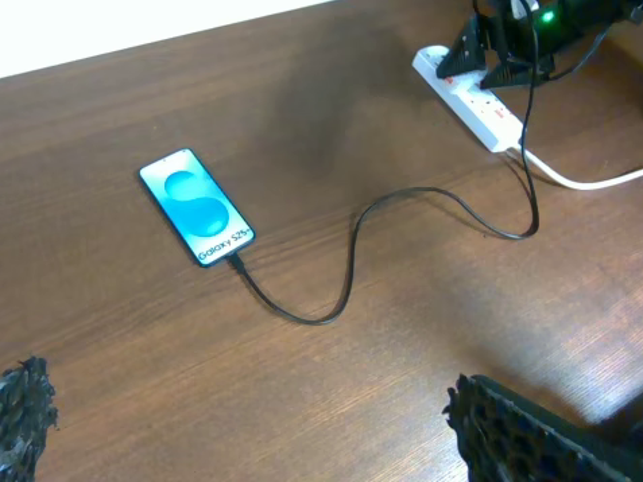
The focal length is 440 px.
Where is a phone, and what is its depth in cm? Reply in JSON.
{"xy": [209, 224], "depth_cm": 51.7}
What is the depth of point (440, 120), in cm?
65.8
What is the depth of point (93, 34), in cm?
61.3
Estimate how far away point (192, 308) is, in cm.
47.3
